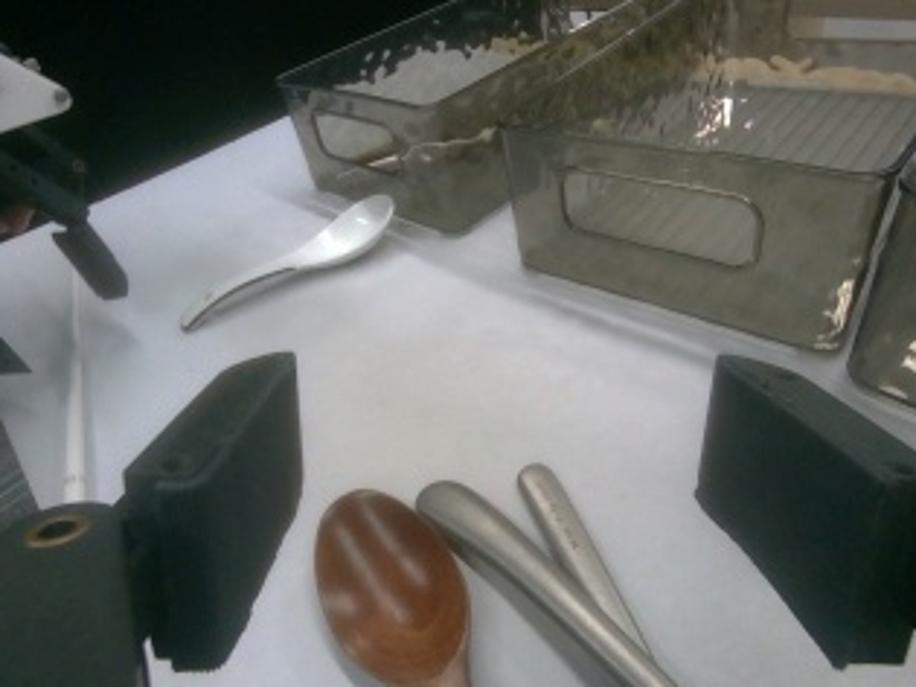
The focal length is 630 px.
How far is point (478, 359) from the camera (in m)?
0.279
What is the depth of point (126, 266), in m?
0.411
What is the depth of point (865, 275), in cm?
21.6
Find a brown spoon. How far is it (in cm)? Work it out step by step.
Location: (394, 592)
Edges: (319, 596), (467, 592)
Apparent size = sqrt((467 - 319)^2 + (596 - 592)^2) = 148 px
Real size: about 4.4 cm
Distance from the camera = focal length * real size / apparent size = 630 * 4.4 / 148 = 18.7 cm
